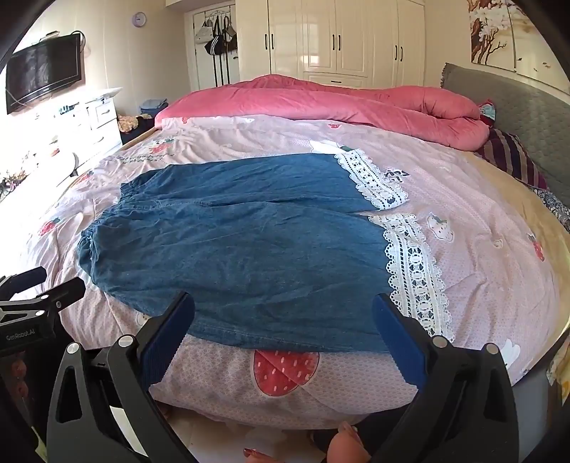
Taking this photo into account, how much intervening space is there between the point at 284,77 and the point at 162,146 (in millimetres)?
1239

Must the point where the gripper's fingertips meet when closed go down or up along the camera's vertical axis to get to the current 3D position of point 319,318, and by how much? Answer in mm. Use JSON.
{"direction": "down", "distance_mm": 37}

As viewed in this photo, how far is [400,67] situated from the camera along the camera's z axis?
1823 millimetres

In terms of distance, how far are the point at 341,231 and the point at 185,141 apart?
0.606m

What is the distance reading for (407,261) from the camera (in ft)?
0.697

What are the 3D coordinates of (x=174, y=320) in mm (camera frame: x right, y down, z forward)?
(-48, 38, 83)

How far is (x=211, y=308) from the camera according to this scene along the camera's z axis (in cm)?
18.9

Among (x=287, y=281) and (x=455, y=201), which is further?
(x=455, y=201)

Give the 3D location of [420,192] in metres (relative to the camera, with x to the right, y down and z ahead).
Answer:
(0.253, -0.077, 0.340)

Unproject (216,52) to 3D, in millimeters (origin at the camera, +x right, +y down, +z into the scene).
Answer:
(-996, -2723, 2311)

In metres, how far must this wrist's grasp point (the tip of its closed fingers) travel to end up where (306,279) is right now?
0.084

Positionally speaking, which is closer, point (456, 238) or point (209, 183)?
point (456, 238)

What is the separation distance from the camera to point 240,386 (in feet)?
0.525

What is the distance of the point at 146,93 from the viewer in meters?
1.810

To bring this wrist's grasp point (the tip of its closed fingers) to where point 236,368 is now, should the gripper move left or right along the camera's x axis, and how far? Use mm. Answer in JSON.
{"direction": "left", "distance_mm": 44}

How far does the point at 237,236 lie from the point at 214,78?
3.577 meters

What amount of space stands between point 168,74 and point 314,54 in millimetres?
1948

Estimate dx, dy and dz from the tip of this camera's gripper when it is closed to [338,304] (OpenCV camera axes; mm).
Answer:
(49, 27, 58)

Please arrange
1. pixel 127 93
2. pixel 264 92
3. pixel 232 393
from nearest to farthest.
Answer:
pixel 232 393 < pixel 264 92 < pixel 127 93

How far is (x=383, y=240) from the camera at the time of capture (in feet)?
0.754

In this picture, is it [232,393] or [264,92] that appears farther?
[264,92]

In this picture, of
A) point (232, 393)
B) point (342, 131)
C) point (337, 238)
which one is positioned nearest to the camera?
point (232, 393)

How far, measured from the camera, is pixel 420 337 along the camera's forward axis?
0.213 feet

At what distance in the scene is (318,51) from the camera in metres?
1.906

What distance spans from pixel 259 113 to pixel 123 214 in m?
0.624

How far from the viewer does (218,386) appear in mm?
159

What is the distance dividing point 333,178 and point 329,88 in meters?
1.208
